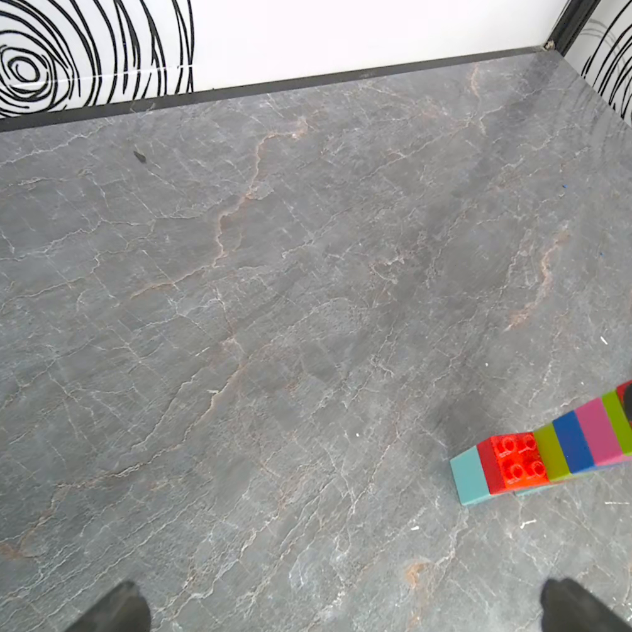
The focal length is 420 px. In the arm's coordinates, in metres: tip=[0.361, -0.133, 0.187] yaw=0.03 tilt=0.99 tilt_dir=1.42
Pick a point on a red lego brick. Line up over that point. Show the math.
Red lego brick: at (517, 471)
Spot straight below the gripper: (264, 601)
Offset right in the picture ~ 0.146 m
Offset up in the picture ~ 0.066 m
Picture right, in the arm's axes = (cos(yaw), sin(yaw)) = (cos(0.03), sin(0.03)) = (1.000, 0.030)
Picture up, in the arm's axes = (-sin(yaw), cos(yaw)) = (-0.030, 1.000)
Move = offset right * picture right + offset up * picture up = 0.146 * (1.000, 0.030) + 0.066 * (-0.030, 1.000) = (0.144, 0.070) m
Goal = tip + move = (0.361, -0.133) + (0.144, 0.070) = (0.505, -0.063) m
Length of the move = sqrt(0.144**2 + 0.070**2) = 0.160 m
Lined up before the move (within 0.02 m)? 0.160 >= 0.02, so no
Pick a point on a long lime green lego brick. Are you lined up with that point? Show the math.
Long lime green lego brick: at (609, 398)
Spot straight below the gripper: (264, 601)
Offset right in the picture ~ 0.163 m
Offset up in the picture ~ 0.088 m
Picture right, in the arm's axes = (cos(yaw), sin(yaw)) = (cos(0.03), sin(0.03)) = (1.000, 0.030)
Picture up, in the arm's axes = (-sin(yaw), cos(yaw)) = (-0.030, 1.000)
Move = offset right * picture right + offset up * picture up = 0.163 * (1.000, 0.030) + 0.088 * (-0.030, 1.000) = (0.160, 0.093) m
Goal = tip + move = (0.361, -0.133) + (0.160, 0.093) = (0.521, -0.040) m
Length of the move = sqrt(0.160**2 + 0.093**2) = 0.185 m
Lined up (within 0.02 m)? 0.185 >= 0.02, so no
